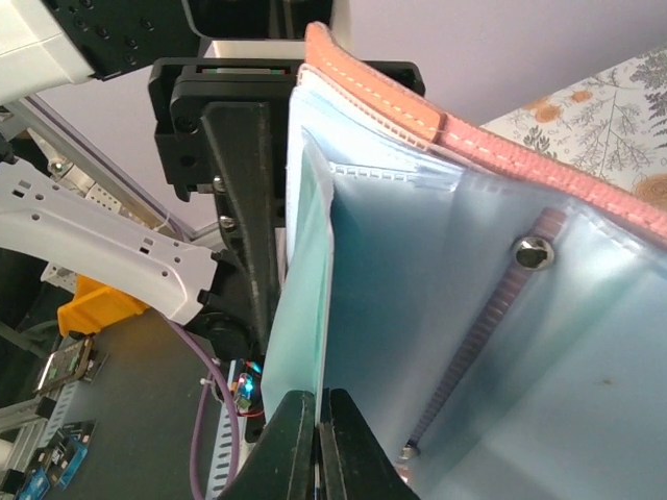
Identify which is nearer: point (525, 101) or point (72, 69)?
point (72, 69)

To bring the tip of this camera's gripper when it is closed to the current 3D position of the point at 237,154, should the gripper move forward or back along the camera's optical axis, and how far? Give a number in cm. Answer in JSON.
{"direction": "forward", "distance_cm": 4.5}

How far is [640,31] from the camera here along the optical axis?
54.3cm

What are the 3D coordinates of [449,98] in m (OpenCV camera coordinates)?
(0.156, -0.204, 0.609)

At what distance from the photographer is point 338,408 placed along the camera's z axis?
3.13 inches

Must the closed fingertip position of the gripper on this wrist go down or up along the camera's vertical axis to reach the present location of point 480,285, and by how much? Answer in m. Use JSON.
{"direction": "up", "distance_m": 0.028}

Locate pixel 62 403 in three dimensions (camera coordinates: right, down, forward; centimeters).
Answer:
(-44.4, 25.1, 70.5)

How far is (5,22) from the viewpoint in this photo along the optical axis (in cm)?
21.7

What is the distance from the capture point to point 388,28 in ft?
1.78

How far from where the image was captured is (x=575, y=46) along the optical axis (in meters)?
0.56

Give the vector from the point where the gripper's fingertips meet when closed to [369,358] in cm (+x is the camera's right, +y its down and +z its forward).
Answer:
(1.1, -0.8, 1.5)

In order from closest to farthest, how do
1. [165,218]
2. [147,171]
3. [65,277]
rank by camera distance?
[147,171]
[165,218]
[65,277]

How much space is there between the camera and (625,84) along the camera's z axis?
51.0 centimetres

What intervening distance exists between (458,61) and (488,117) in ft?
0.31

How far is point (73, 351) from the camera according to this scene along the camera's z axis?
75.1 cm

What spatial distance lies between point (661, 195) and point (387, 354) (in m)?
0.42

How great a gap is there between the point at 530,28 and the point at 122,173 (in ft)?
2.04

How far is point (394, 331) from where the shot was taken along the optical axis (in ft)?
0.35

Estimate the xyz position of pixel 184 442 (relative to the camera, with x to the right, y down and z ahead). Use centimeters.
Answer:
(-17.6, 22.8, 51.8)

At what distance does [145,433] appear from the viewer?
0.56m

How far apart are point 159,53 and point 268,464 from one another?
0.693 feet

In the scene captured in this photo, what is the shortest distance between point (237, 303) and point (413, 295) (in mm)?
332

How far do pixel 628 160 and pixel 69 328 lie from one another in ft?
2.69

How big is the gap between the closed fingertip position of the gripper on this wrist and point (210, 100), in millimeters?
107

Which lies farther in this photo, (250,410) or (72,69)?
(250,410)

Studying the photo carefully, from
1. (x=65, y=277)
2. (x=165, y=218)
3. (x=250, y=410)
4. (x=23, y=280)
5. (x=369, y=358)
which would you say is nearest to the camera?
(x=369, y=358)

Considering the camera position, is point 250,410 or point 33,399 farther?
point 33,399
